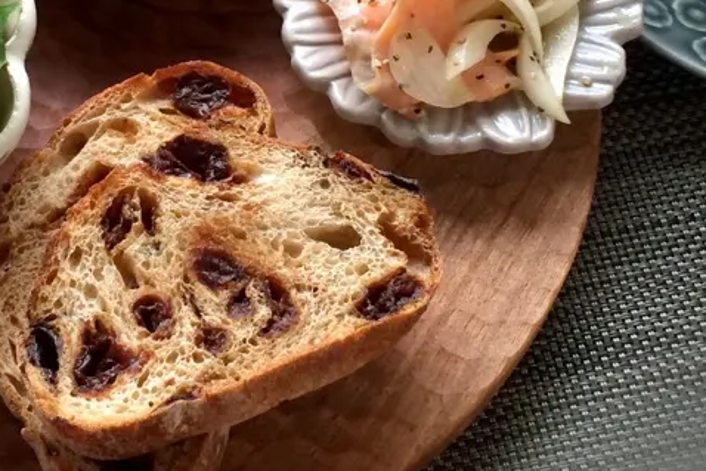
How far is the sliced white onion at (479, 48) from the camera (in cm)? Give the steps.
Endpoints: (446, 57), (519, 32)
Physical span ≈ 2.2 cm
Span in pixels = sqrt((519 - 446)^2 + (57 - 32)^2) = 77 px
Focal length ≈ 1390 px
Depth = focal length * physical span / span in pixels = 1390 * 2.2 / 77 = 39.7 cm
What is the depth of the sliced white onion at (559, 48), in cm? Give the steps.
Endpoints: (577, 9), (556, 95)
Physical span ≈ 2.6 cm
Span in pixels = sqrt((577 - 556)^2 + (95 - 9)^2) = 89 px
Depth = focal length * physical span / span in pixels = 1390 * 2.6 / 89 = 40.6 cm
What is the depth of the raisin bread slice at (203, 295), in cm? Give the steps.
Endpoints: (23, 374), (421, 196)
Physical span ≈ 11.3 cm
Span in pixels = sqrt((421 - 23)^2 + (374 - 196)^2) = 436 px
Depth = focal length * physical span / span in pixels = 1390 * 11.3 / 436 = 36.0 cm
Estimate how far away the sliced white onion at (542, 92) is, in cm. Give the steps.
Endpoints: (521, 52), (564, 123)
Physical span ≈ 2.4 cm
Span in pixels = sqrt((564 - 521)^2 + (123 - 52)^2) = 83 px
Depth = focal length * physical span / span in pixels = 1390 * 2.4 / 83 = 40.2 cm
